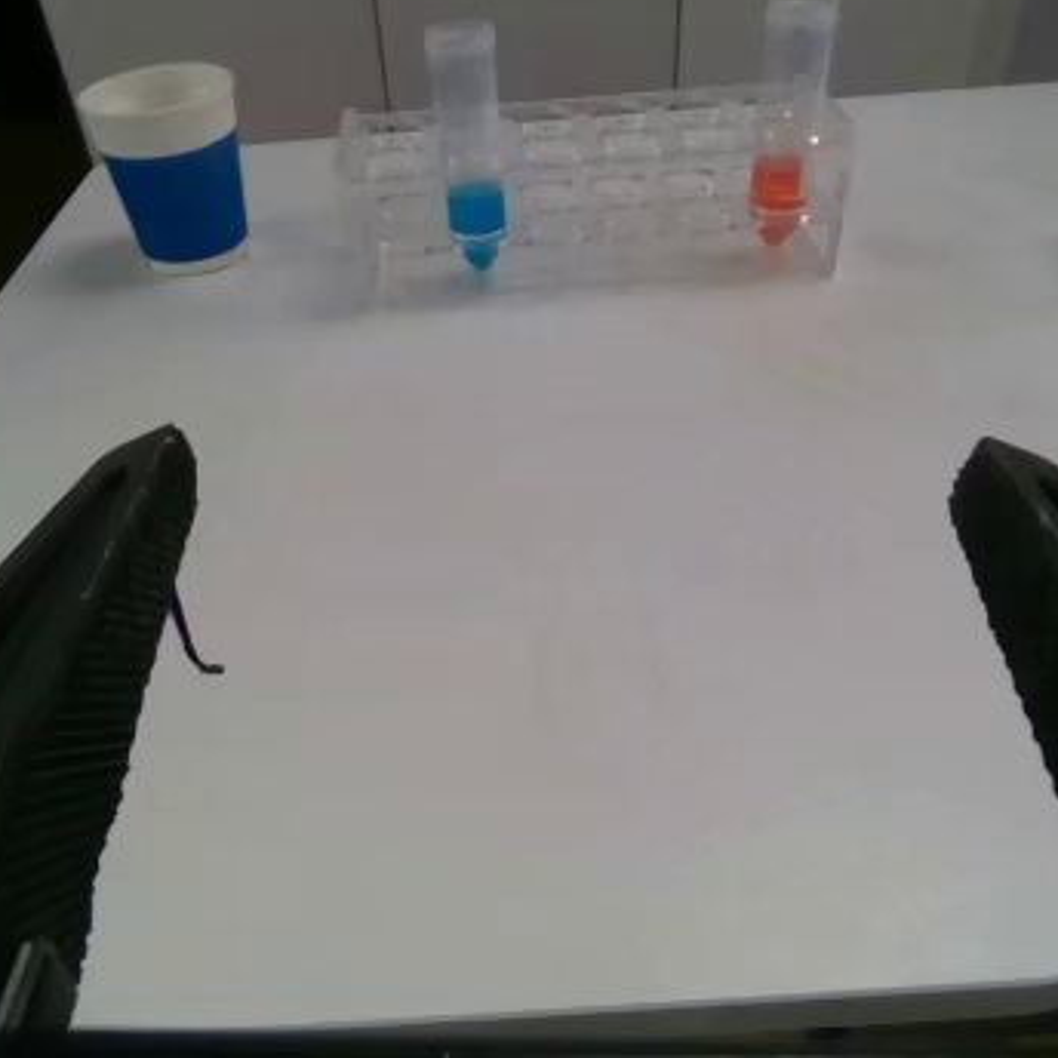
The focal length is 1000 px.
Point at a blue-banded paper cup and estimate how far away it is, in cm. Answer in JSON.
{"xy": [161, 118], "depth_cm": 47.5}
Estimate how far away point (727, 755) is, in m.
0.28
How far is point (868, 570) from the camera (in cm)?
33.3
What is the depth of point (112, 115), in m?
0.48
